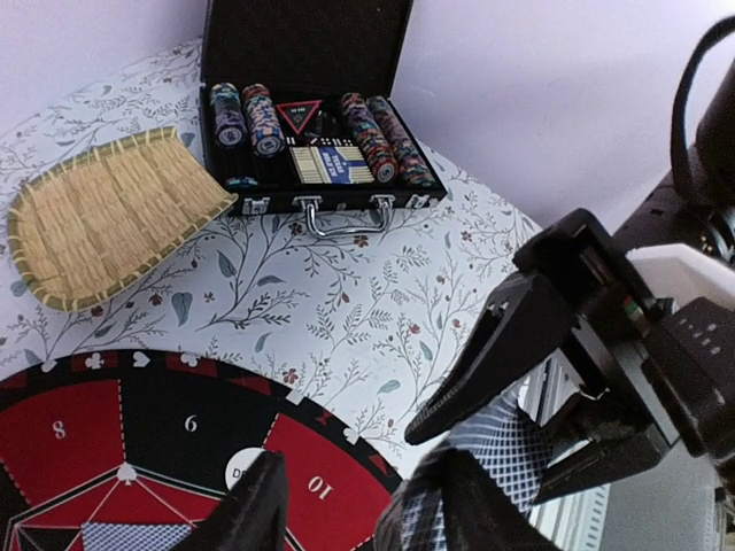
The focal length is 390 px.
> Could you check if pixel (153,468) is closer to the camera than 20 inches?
yes
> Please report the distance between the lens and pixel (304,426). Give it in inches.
Roughly 12.0 inches from the viewpoint.
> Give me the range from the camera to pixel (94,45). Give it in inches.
The camera is 14.9 inches from pixel (94,45).
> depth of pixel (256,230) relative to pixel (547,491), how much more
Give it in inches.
Roughly 10.8 inches.
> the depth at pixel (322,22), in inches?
Its depth is about 18.4 inches.
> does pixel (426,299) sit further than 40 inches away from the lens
no
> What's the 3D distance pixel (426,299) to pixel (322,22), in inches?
Close to 15.7 inches.
